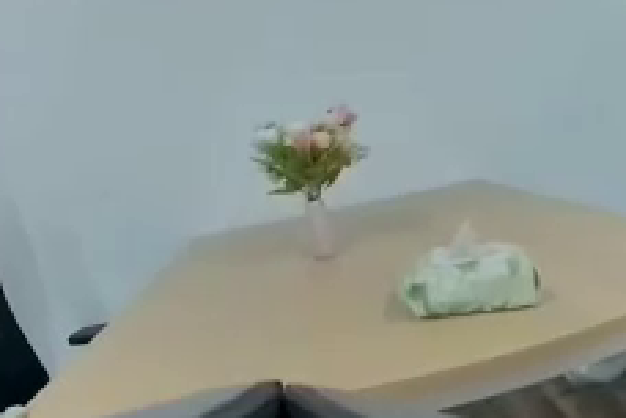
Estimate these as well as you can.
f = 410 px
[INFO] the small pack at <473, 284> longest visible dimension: 15.9 cm
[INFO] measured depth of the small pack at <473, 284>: 46.4 cm
